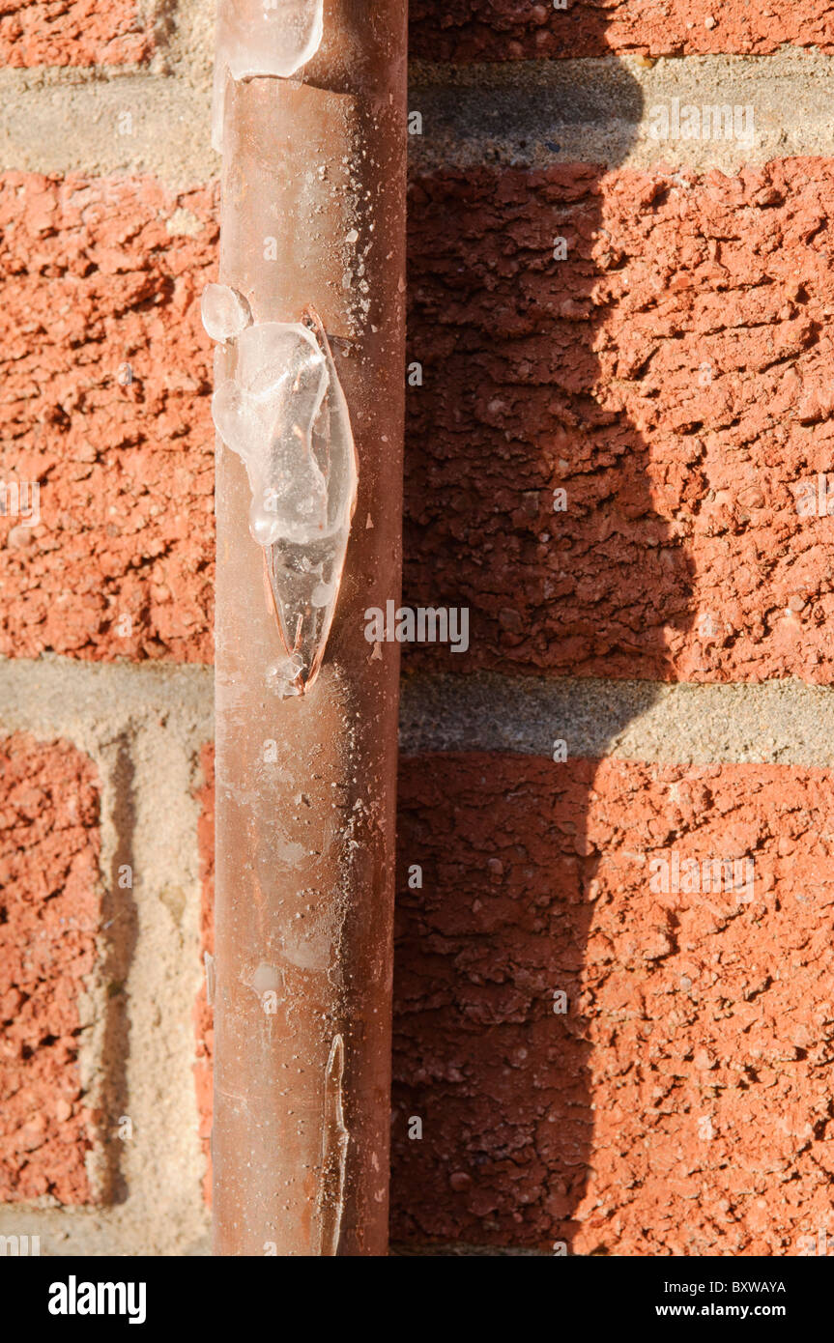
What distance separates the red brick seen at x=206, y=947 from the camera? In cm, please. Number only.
25.8
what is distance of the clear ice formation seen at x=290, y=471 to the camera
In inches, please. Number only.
8.5
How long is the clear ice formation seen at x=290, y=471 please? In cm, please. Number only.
5.0
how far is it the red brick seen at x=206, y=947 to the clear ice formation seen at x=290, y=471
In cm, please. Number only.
8.1
